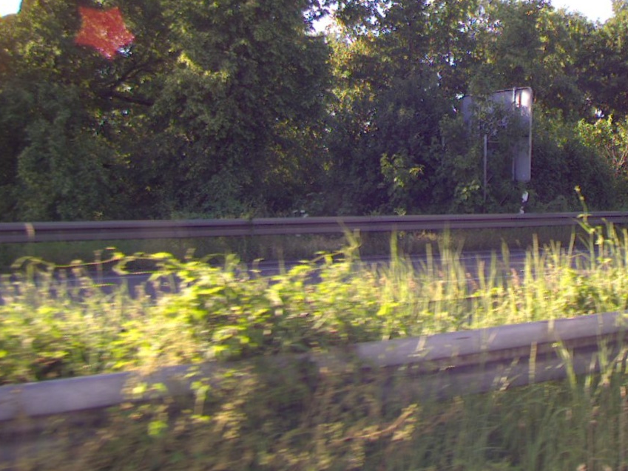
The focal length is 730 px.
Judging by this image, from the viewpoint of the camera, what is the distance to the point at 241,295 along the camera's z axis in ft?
30.2

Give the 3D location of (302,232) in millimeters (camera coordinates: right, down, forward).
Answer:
(-188, -77, 15247)

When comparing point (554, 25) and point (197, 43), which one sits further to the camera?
point (554, 25)

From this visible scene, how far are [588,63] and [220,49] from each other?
44924 millimetres

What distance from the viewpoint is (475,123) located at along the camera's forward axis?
17185 millimetres

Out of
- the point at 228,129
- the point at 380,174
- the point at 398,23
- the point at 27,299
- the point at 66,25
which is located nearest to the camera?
the point at 27,299

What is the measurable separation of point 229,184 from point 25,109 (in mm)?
6789

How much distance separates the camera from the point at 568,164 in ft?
70.8

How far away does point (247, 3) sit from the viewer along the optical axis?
21.1 m

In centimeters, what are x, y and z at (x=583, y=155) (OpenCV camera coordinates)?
(860, -242, 2227)

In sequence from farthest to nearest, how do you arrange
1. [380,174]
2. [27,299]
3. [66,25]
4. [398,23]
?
[398,23] > [66,25] > [380,174] > [27,299]

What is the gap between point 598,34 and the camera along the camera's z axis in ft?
189

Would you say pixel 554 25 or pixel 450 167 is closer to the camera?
pixel 450 167

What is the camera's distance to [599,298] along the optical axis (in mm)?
3918

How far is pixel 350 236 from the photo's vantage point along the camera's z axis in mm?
15085

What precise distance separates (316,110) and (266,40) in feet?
7.89

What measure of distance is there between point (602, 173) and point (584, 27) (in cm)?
4070

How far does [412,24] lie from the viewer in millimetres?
44484

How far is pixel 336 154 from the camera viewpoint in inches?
745

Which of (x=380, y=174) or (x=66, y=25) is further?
(x=66, y=25)

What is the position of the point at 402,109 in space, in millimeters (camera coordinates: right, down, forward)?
(2274, -3112, 18403)

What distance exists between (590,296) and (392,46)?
40.9 meters

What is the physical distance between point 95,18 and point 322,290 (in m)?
19.8
